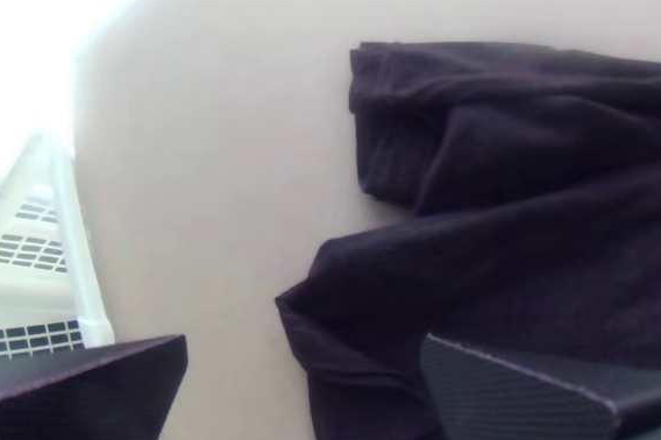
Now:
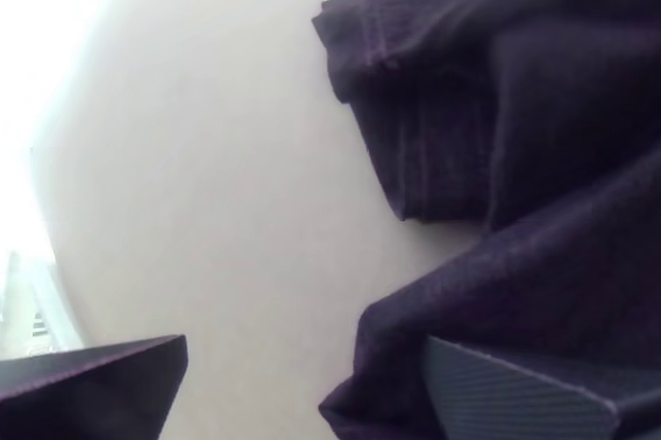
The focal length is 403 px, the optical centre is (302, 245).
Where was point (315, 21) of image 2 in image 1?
[352, 53]
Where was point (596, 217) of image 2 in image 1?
[477, 223]
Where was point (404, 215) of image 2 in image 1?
[366, 191]
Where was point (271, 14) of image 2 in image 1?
[322, 32]
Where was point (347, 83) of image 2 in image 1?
[358, 101]
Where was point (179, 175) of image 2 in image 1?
[216, 120]
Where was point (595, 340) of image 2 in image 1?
[461, 298]
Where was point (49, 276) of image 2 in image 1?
[68, 164]
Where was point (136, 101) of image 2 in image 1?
[195, 53]
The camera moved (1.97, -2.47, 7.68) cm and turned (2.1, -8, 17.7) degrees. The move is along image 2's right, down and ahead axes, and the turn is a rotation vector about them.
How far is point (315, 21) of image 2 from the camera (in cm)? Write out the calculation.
Same point in image 1: (352, 53)
Lens distortion: too large to triangulate
Estimated depth ≈ 14.9 cm
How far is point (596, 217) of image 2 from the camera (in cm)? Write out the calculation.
Same point in image 1: (477, 223)
Lens distortion: too large to triangulate
Estimated depth ≈ 8.8 cm
